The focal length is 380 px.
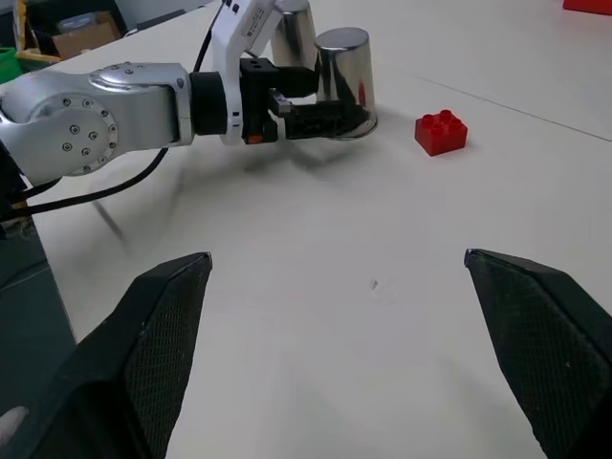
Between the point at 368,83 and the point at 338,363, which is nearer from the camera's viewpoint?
the point at 338,363

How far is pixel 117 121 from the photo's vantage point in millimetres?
262

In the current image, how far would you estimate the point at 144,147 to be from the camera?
28.2cm

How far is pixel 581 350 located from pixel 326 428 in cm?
13.6

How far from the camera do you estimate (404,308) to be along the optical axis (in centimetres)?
21.7

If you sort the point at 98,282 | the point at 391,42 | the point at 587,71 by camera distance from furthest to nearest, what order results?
the point at 391,42 → the point at 587,71 → the point at 98,282

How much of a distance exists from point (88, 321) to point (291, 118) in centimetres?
20.0

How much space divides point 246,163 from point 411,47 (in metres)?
0.28

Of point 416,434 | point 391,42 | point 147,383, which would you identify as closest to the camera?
point 147,383

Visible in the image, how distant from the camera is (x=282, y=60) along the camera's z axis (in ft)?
1.30

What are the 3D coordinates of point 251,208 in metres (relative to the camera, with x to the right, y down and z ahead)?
(-0.039, -0.016, 0.298)

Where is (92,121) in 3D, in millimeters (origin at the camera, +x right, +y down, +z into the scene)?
(-139, -71, 248)

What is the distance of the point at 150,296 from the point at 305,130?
9.72 inches

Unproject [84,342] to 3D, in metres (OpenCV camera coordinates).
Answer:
(-0.035, 0.019, 0.061)

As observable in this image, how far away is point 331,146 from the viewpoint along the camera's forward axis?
1.125ft

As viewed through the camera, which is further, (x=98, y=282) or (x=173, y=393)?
(x=98, y=282)

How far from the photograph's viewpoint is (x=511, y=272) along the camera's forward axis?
0.08 m

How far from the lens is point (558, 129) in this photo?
1.026ft

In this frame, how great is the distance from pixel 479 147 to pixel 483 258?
251 millimetres

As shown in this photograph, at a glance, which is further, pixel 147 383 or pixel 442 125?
pixel 442 125

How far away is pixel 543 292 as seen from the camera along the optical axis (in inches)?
2.82

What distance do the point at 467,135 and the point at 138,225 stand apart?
277mm

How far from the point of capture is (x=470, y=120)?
34.1 centimetres
